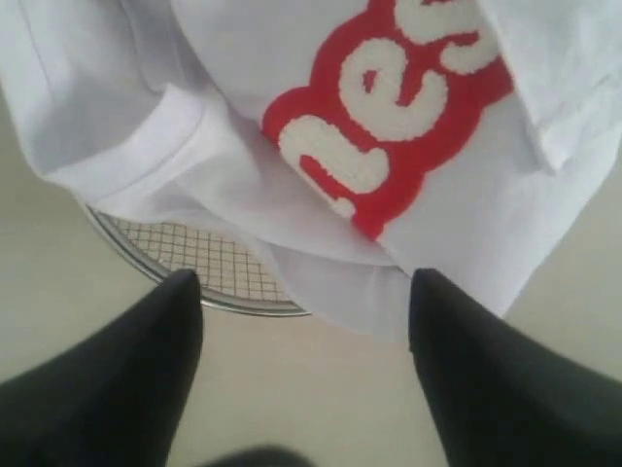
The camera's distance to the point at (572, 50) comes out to 0.195 m.
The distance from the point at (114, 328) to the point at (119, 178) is 0.107 m.
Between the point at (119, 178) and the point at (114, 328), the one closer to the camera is the point at (114, 328).
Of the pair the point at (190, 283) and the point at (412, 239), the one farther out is the point at (412, 239).
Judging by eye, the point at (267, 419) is 0.279 m from the camera.
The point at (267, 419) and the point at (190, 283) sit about 0.195 m from each other.
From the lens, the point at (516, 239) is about 0.195 m away.
